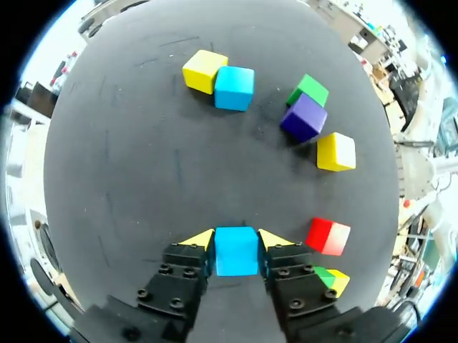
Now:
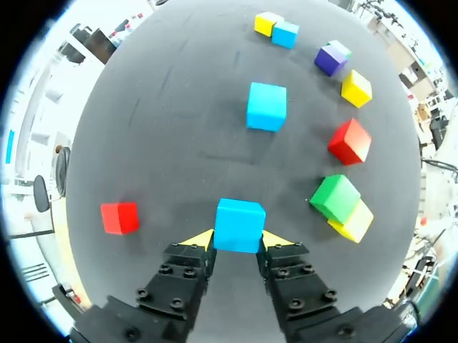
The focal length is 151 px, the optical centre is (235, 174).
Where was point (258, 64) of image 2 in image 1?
[209, 167]
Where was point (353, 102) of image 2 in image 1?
[331, 169]
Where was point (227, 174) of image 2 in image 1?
[221, 296]
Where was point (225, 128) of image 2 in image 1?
hidden
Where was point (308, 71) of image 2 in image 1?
[276, 149]
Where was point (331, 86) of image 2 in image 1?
[305, 159]
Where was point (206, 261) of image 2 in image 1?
on the gripper
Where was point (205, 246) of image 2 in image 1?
on the gripper
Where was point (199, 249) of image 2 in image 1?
on the gripper
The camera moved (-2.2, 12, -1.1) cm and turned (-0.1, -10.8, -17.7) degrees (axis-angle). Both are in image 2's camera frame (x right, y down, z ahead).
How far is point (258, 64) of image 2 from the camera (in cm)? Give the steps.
In image 1: (209, 167)
Lens distortion: too large to triangulate
Depth by eye ≈ 14.1 cm
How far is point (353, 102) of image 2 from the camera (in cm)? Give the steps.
In image 1: (331, 169)
Lens distortion: too large to triangulate
Depth by eye ≈ 12.9 cm
